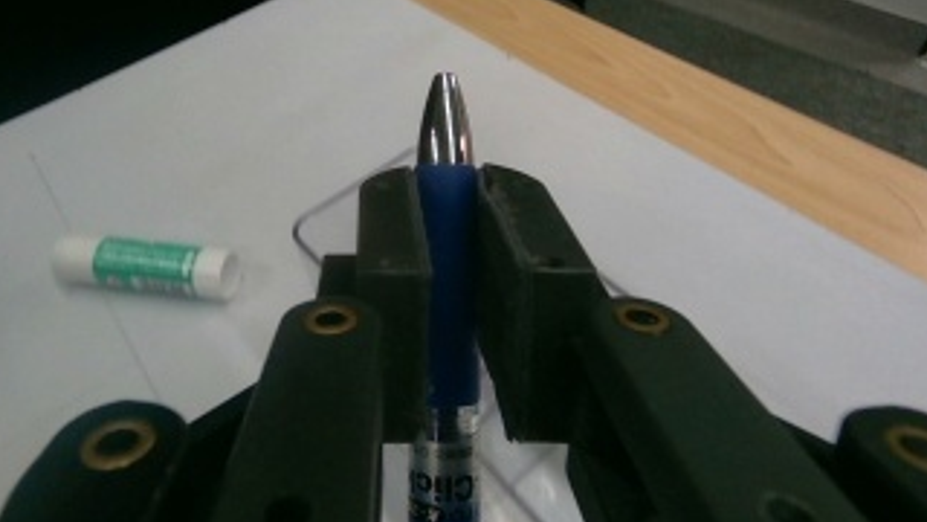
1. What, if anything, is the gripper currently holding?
A blue pen.
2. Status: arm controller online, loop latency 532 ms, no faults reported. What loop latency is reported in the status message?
The reported loop latency is 532 ms.
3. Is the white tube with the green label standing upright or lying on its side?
The tube is lying on its side.
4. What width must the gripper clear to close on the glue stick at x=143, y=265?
~2.5 cm.
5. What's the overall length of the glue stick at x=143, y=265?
~9.8 cm.
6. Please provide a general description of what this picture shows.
A black robotic gripper grasps a blue pen with a silver tip above a white surface, on which a white and green cylindrical tube lies to the left.
